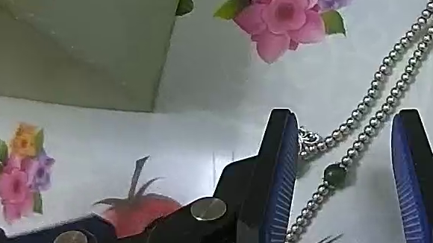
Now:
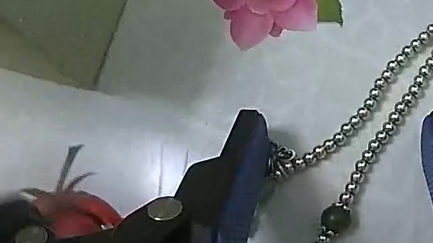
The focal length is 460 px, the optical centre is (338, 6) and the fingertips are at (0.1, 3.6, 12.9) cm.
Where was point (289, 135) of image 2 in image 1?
[313, 124]
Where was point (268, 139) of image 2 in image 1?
[297, 128]
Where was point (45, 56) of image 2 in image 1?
[114, 89]
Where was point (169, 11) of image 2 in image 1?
[206, 41]
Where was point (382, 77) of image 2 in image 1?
[380, 71]
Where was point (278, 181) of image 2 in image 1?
[307, 160]
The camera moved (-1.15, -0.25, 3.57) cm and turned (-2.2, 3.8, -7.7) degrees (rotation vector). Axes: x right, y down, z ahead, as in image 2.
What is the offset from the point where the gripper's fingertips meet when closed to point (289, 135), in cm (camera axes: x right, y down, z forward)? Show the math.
In image 1: (313, 124)
Lens distortion: small
With the camera's turn undone = (313, 124) rotated by (2.2, -3.8, 7.7) degrees = (268, 100)
Shift in y = 100 - 135 = -35 px
Pixels from centre = 100 - 6 = 94 px
Depth = (focal length · move down - pixels from centre · move ahead) / shift = (460 · (-0.25) - 94 · 3.57) / (-35) = (-115 - 335.58) / (-35) = -450.58 / (-35) = 12.9 cm
Right of the camera ≈ -1.4 cm
Down from the camera ≈ 3.8 cm
From the fingertips = (right, down, depth) - fingertips = (-1.4, 3.8, 12.9) - (0.1, 3.6, 12.9) = (-1.5, 0.2, 0.0) cm
Is that point where the fingertips would close? yes
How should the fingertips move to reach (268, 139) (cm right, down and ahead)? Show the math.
In image 1: (297, 128)
Lens distortion: small
With the camera's turn undone = (297, 128) rotated by (2.2, -3.8, 7.7) degrees = (252, 102)
Shift in y = 102 - 139 = -37 px
Pixels from centre = 102 - 6 = 96 px
Depth = (focal length · move down - pixels from centre · move ahead) / shift = (460 · (-0.25) - 96 · 3.57) / (-37) = (-115 - 342.72) / (-37) = -457.72 / (-37) = 12.4 cm
Right of the camera ≈ -2.0 cm
Down from the camera ≈ 3.7 cm
From the fingertips = (right, down, depth) - fingertips = (-2.0, 3.7, 12.4) - (0.1, 3.6, 12.9) = (-2.1, 0.1, -0.5) cm
Is that point where the fingertips would close? maybe
